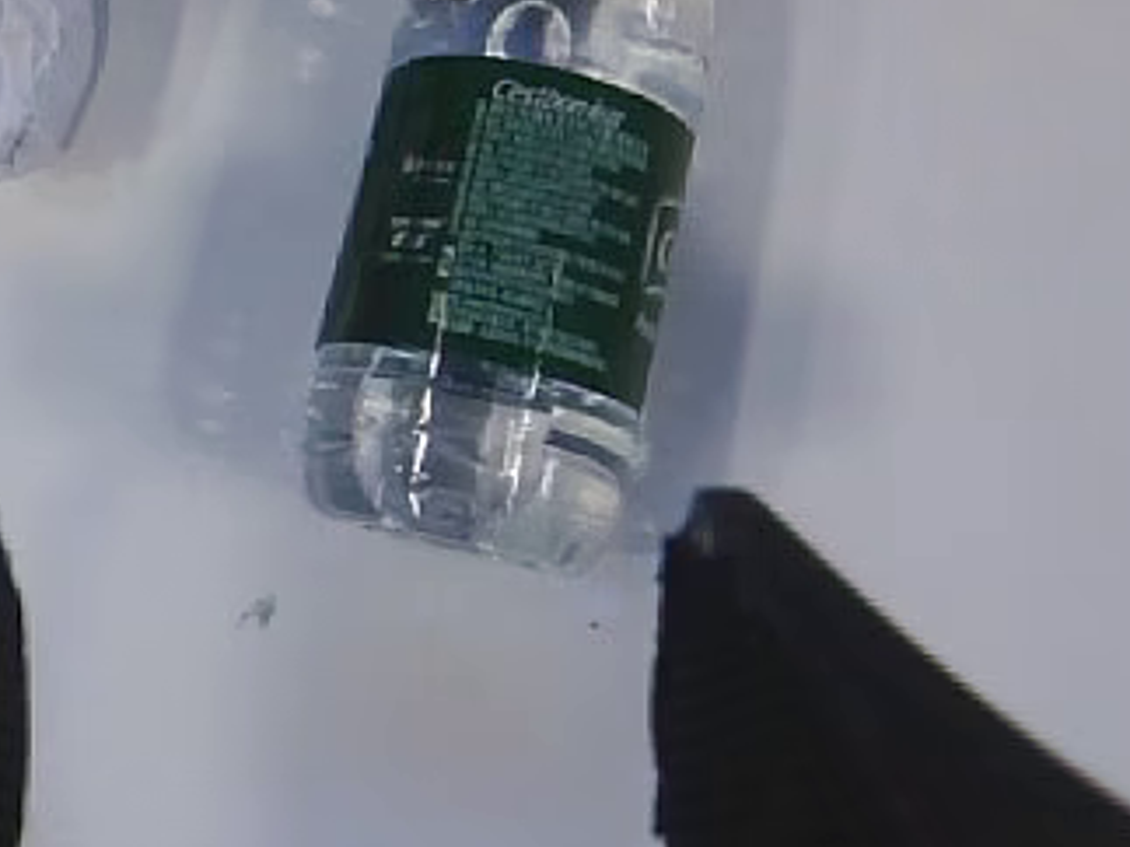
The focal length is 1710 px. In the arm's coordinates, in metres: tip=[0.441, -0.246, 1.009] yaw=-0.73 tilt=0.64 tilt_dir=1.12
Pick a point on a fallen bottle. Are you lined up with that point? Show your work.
Fallen bottle: pixel (533, 232)
Spot straight below the gripper: (515, 526)
Gap right in the image ≈ 0.004 m
Gap up in the image ≈ 0.049 m
Image right, in the arm's axes = (cos(yaw), sin(yaw)) = (cos(-0.73), sin(-0.73)) = (0.745, -0.667)
Image up, in the arm's axes = (-sin(yaw), cos(yaw)) = (0.667, 0.745)
Move = gap right * image right + gap up * image up = 0.004 * (0.745, -0.667) + 0.049 * (0.667, 0.745) = (0.036, 0.034) m
Goal = tip + move = (0.441, -0.246) + (0.036, 0.034) = (0.477, -0.212) m
Length of the move = sqrt(0.036^2 + 0.034^2) = 0.050 m
Lined up (within 0.02 m)? 0.050 >= 0.02, so no
